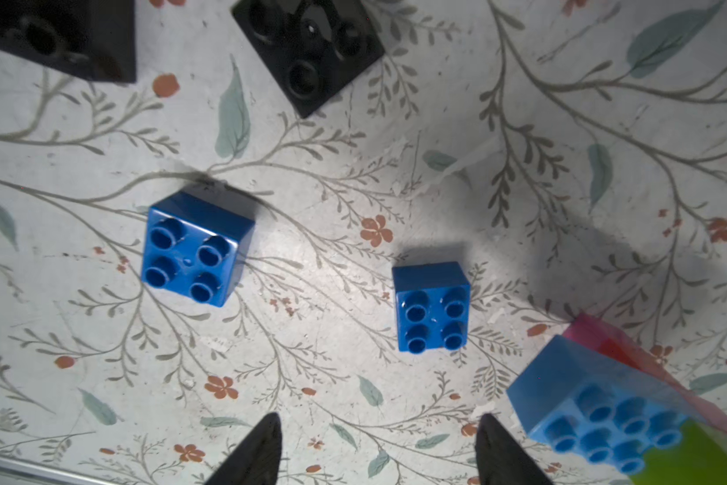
**Question:** How distant is the green brick @ (706, 483) from the gripper fingertips?
Options: 20 centimetres | 6 centimetres | 3 centimetres | 11 centimetres
**Answer:** 11 centimetres

**Question:** In tool terms, how much left/right and up/down until the tool tip points at the dark blue lego brick @ (432, 286)?
Options: right 2 centimetres, down 2 centimetres | right 2 centimetres, up 2 centimetres
**Answer:** right 2 centimetres, up 2 centimetres

**Question:** Along the approach axis only, how far from the fingertips to the dark blue lego brick @ (432, 286)? Round it.
**Answer:** 4 centimetres.

